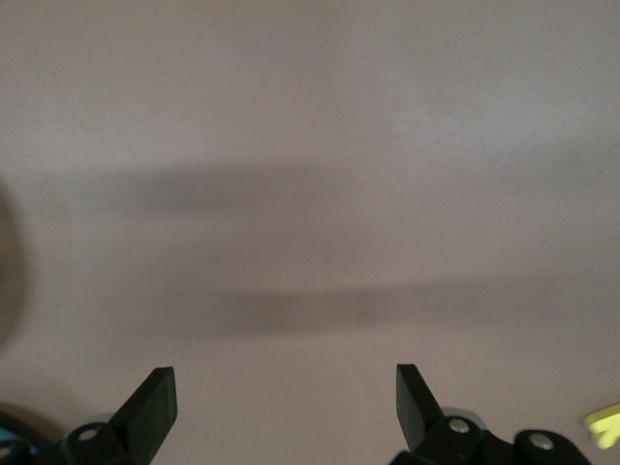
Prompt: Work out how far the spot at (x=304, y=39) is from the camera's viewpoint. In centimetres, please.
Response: 22.5

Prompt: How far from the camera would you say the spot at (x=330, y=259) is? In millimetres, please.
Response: 251

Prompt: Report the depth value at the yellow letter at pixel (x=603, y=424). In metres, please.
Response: 0.254

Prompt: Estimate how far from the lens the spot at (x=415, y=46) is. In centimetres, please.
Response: 22.2

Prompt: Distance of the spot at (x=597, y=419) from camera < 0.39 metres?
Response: yes

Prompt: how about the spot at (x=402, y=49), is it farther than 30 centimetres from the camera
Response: no

